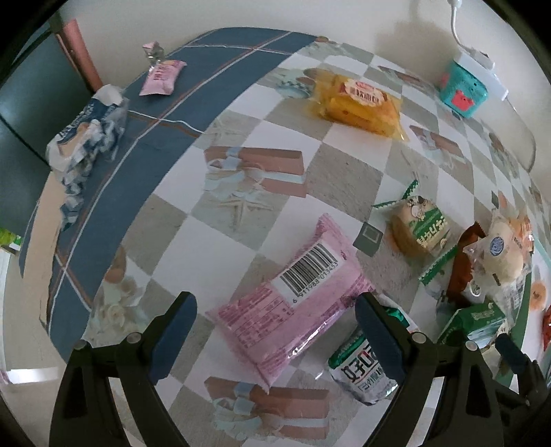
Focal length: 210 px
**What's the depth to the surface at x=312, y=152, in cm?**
18.4 cm

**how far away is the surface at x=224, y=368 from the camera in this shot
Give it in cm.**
13.0 cm

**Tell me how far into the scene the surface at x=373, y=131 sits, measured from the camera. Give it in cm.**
19.1 cm

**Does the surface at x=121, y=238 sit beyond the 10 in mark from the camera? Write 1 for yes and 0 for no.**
0

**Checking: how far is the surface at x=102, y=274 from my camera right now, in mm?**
149 mm

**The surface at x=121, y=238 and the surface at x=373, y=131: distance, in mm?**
276 mm

